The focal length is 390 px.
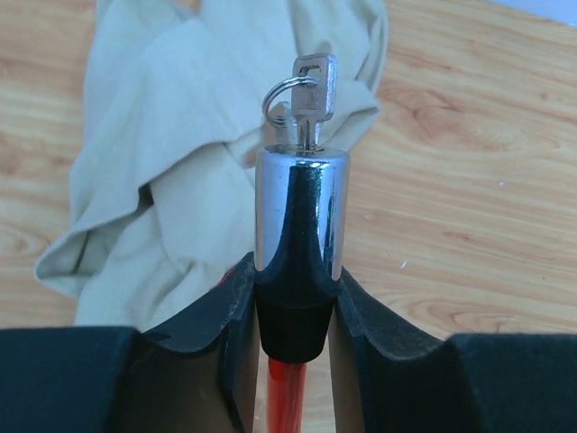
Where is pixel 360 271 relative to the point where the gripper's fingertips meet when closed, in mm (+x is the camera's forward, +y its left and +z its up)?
(160, -54, -24)

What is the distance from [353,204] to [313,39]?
0.133 m

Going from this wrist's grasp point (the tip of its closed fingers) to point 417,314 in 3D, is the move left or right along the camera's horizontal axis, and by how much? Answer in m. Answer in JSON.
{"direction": "right", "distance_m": 0.100}

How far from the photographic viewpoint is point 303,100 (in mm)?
97

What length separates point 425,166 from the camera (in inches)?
13.46

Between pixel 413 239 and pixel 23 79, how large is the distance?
33.8cm

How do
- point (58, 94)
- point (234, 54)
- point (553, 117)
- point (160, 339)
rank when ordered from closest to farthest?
1. point (160, 339)
2. point (234, 54)
3. point (58, 94)
4. point (553, 117)

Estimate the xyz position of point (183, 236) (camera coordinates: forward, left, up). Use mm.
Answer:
(245, 65, -13)

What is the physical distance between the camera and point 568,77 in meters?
0.393

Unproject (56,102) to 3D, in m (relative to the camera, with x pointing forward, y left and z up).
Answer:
(0.309, 0.183, 0.090)

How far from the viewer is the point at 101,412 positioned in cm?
3.2

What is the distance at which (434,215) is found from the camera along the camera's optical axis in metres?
0.331

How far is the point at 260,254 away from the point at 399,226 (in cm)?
24.0

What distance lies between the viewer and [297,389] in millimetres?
117

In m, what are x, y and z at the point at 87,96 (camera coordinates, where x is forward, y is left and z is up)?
(0.296, 0.151, 0.091)

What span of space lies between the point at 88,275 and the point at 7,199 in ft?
0.283

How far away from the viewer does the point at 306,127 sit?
0.100 metres

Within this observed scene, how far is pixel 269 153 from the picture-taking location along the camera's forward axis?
0.101 metres

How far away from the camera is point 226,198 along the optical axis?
25.7 cm

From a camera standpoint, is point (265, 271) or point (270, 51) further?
point (270, 51)

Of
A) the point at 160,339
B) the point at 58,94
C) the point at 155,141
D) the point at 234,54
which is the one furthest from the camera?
the point at 58,94

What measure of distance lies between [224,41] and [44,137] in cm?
15.7

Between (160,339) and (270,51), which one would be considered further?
(270,51)

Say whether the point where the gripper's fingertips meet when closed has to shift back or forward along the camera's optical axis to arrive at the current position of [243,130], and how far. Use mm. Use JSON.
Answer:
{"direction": "forward", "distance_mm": 113}

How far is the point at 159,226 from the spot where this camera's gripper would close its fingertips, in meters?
0.132

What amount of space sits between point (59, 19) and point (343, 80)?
242 millimetres

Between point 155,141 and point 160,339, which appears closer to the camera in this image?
point 160,339
